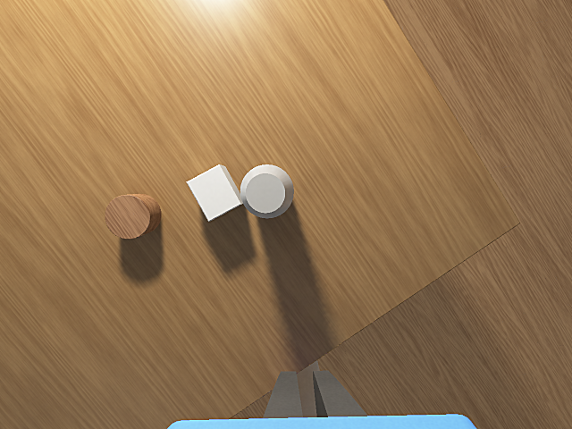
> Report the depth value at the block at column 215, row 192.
357 mm
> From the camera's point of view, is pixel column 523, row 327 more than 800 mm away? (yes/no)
yes
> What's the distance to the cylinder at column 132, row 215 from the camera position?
364 mm
